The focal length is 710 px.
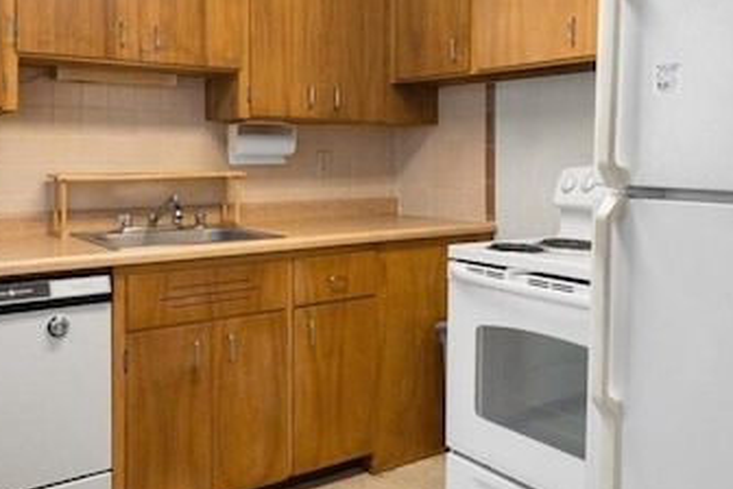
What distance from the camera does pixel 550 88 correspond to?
302cm

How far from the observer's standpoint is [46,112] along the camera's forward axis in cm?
249

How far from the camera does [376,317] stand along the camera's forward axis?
9.12 ft

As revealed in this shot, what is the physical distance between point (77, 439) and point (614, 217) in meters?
1.58

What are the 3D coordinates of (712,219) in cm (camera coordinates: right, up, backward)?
(59, 5, -135)

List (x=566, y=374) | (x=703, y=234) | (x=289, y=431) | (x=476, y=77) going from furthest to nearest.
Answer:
(x=476, y=77)
(x=289, y=431)
(x=566, y=374)
(x=703, y=234)

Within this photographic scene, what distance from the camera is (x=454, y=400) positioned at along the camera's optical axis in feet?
8.12

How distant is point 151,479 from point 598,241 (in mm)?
1544

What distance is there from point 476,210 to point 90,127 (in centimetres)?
174

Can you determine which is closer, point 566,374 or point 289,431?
point 566,374

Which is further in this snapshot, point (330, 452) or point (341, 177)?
point (341, 177)

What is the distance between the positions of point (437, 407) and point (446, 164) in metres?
1.13

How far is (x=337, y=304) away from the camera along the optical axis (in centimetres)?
267

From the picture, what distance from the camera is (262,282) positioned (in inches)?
96.6

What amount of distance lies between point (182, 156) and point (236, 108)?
329 millimetres

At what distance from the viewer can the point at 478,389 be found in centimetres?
239

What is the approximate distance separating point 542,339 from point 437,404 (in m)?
0.89

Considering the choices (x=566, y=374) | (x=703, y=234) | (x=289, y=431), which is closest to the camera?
(x=703, y=234)

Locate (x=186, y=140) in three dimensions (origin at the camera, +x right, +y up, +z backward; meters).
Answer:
(-0.77, 0.44, -2.90)

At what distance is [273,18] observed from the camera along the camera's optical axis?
110 inches

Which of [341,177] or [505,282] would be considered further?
[341,177]

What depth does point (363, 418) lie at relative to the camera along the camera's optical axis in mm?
2785

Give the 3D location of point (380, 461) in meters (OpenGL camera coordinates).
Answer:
(0.04, -0.84, -2.85)
